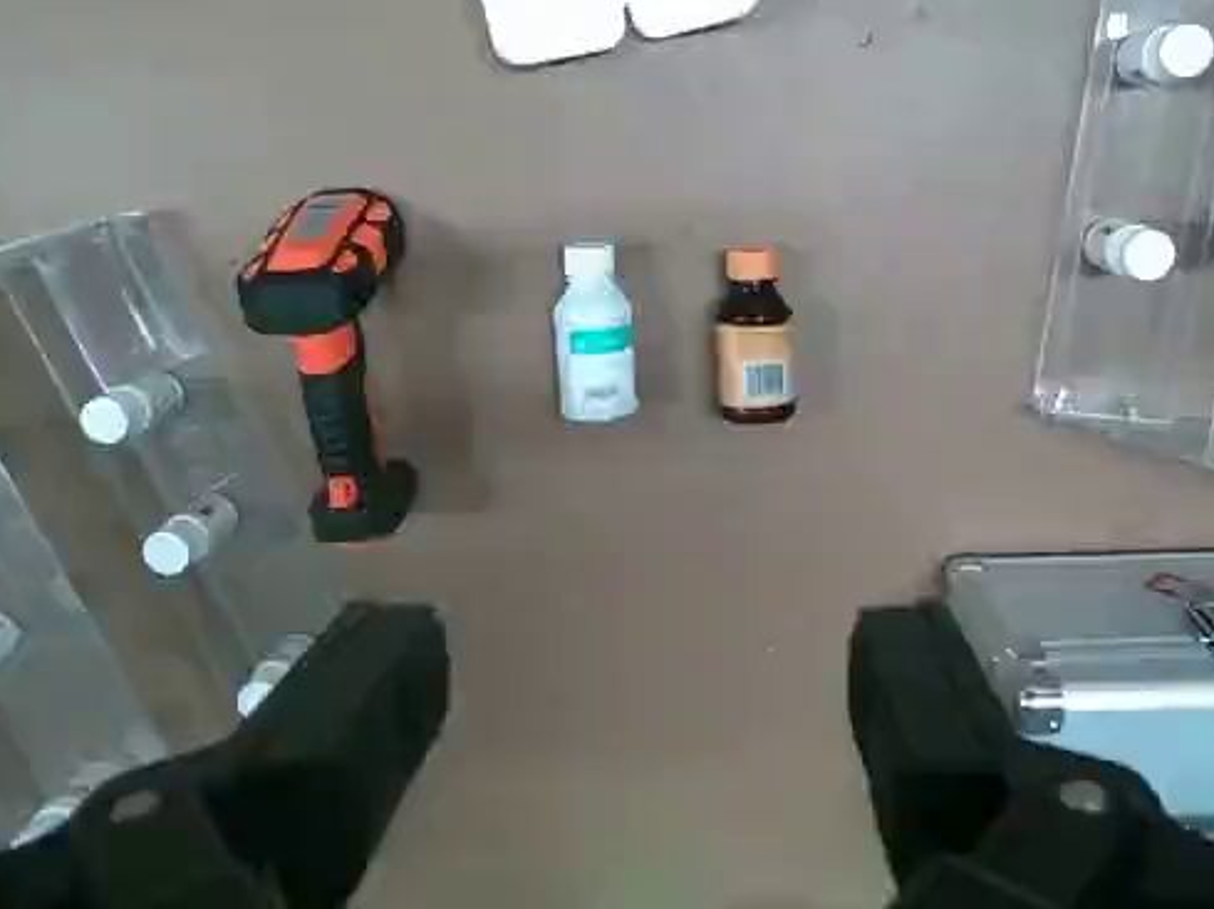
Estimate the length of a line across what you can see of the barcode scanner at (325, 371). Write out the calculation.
Real size: about 20.0 cm
Opposite edges: (318, 190), (332, 542)
Size in the image = sqrt((332 - 318)^2 + (542 - 190)^2) = 352 px
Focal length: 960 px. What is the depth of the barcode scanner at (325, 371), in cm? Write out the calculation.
Depth = focal length * real size / size in the image = 960 * 20.0 / 352 = 54.5 cm
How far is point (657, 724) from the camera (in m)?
0.638
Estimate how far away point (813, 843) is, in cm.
65.5
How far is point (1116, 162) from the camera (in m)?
0.560
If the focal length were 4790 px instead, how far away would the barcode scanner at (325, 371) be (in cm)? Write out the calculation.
Depth = focal length * real size / size in the image = 4790 * 20.0 / 352 = 272.2 cm
